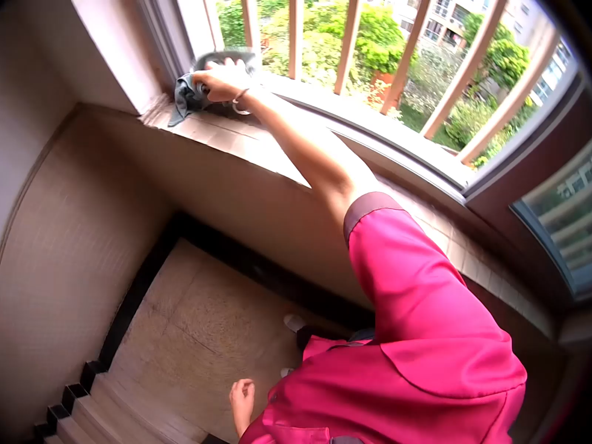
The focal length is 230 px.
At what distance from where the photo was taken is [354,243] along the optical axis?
0.200 meters

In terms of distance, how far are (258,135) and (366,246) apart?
12.18 inches

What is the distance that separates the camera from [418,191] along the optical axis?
14.55 inches

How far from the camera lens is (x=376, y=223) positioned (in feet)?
0.620

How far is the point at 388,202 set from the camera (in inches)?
8.08

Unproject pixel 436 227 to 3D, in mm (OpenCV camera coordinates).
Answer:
(267, 9, 370)

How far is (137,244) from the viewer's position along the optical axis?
1094mm

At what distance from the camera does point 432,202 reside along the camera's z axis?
368 millimetres

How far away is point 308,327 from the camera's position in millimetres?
1162

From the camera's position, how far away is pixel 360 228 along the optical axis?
197 millimetres

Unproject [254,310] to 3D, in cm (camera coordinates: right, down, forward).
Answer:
(-22.5, 49.9, 119.2)

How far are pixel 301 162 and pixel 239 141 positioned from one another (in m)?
0.184

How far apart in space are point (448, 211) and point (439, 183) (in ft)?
0.189

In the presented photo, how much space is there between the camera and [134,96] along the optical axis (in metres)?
0.334

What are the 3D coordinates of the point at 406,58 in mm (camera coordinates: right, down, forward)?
(220, -307, 310)
